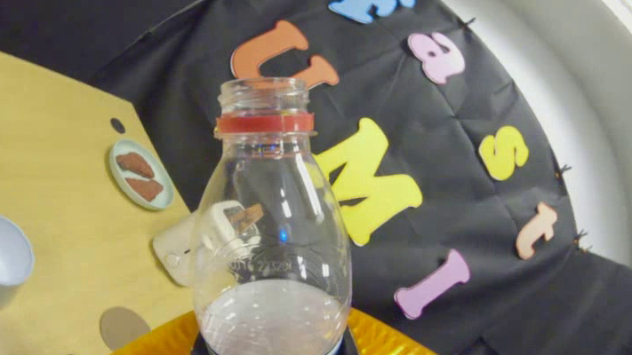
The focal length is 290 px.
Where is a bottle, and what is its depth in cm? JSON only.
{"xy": [271, 280], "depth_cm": 8.9}
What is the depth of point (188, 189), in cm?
89.4
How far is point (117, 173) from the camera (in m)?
0.60
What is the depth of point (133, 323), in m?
0.39
